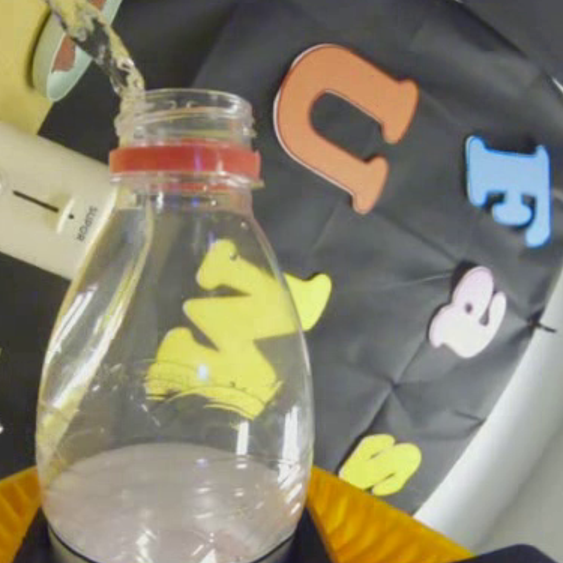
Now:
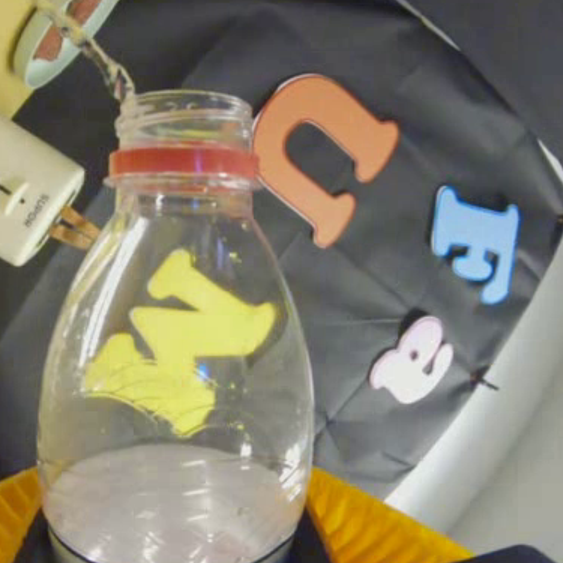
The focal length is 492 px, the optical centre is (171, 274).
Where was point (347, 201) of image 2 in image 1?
[379, 165]
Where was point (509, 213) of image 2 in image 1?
[539, 155]
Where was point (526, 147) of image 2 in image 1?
[543, 88]
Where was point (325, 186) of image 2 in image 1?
[355, 153]
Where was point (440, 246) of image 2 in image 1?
[477, 196]
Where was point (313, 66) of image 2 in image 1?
[322, 37]
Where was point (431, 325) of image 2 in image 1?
[481, 275]
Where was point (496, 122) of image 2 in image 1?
[509, 67]
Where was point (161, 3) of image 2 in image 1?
out of view
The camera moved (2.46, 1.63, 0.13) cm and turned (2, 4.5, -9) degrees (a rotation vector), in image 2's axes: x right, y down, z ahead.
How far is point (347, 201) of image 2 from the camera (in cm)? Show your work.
Match in image 1: (379, 165)
Lens distortion: too large to triangulate
Depth by eye: about 95.4 cm
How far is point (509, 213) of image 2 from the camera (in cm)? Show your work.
Match in image 1: (539, 155)
Lens distortion: too large to triangulate
Depth by eye: about 109.9 cm
